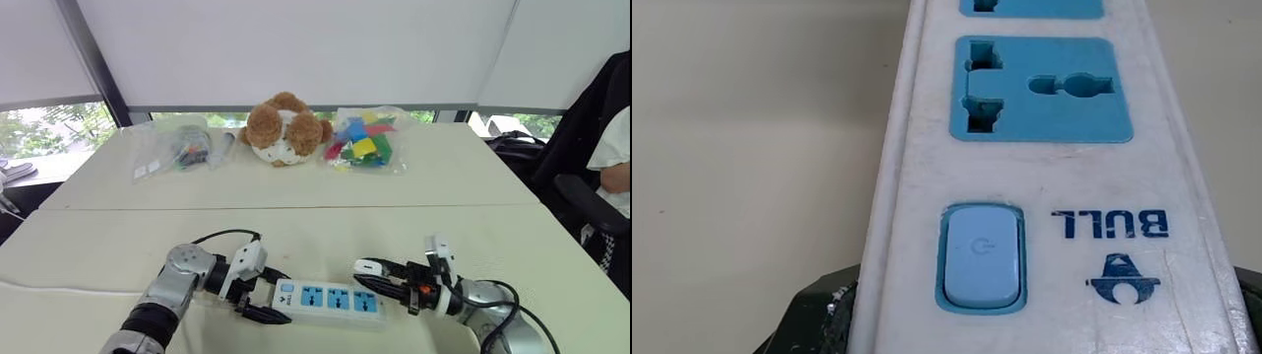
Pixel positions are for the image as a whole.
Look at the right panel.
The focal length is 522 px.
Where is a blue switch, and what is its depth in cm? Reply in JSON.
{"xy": [981, 257], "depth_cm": 7.7}
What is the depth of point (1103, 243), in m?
0.080
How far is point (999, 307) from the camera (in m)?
0.073
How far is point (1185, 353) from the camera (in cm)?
6.9
